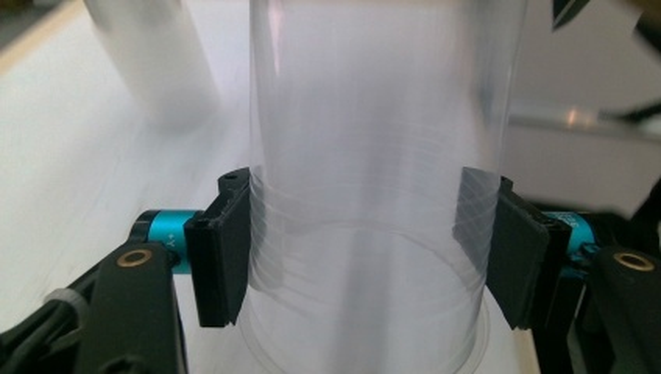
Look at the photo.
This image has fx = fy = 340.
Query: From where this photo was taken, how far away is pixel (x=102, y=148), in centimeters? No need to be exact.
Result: 30 centimeters
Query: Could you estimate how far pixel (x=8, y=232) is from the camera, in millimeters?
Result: 249 millimeters
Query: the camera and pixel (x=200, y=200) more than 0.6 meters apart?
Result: no
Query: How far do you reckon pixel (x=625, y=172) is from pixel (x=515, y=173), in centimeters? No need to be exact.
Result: 34 centimeters
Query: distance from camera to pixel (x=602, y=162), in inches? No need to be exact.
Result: 43 inches
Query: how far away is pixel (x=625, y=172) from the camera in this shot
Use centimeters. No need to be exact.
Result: 106 centimeters
